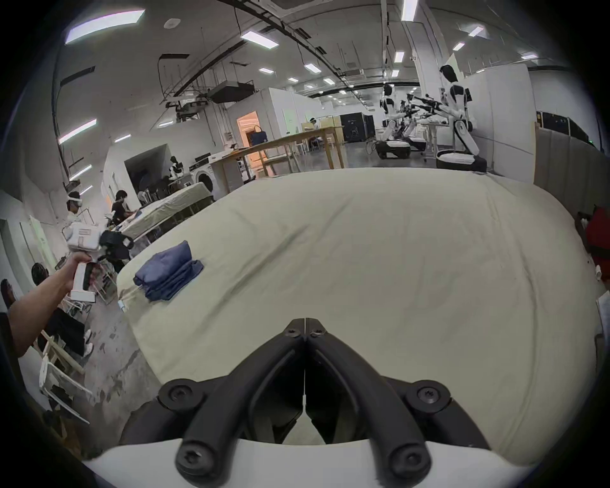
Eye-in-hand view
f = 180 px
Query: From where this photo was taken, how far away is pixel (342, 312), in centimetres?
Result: 23.7 centimetres.
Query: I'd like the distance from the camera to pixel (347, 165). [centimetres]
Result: 342.3 centimetres.
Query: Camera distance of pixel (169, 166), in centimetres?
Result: 515.4 centimetres.
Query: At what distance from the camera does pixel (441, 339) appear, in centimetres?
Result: 16.0 centimetres.
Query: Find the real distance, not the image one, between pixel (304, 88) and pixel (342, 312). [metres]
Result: 9.012 metres.
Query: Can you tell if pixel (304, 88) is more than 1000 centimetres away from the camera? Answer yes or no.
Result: No.
